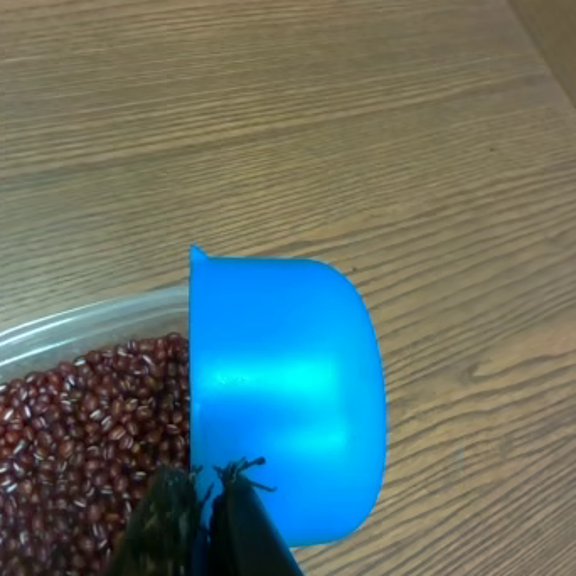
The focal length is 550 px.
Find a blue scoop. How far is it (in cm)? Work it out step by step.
Location: (285, 361)
Edge pixels: (192, 397), (384, 394)
Apparent size = sqrt((384 - 192)**2 + (397 - 394)**2) = 192 px
True size ~ 4.1 cm
Distance from the camera = focal length * true size / apparent size = 550 * 4.1 / 192 = 11.7 cm
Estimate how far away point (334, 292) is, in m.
0.128
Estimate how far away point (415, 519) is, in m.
0.315
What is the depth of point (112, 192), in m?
0.330
